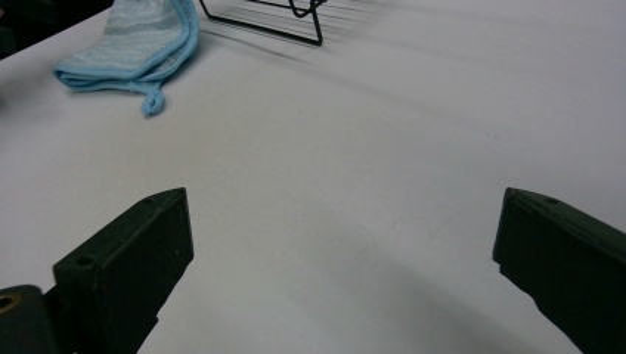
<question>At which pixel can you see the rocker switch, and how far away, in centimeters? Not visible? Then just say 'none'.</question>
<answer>none</answer>
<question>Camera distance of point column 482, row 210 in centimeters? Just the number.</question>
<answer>15.7</answer>
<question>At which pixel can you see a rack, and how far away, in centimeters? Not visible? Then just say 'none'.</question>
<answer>column 319, row 30, 28.8 centimeters</answer>
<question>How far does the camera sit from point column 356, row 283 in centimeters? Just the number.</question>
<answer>14.7</answer>
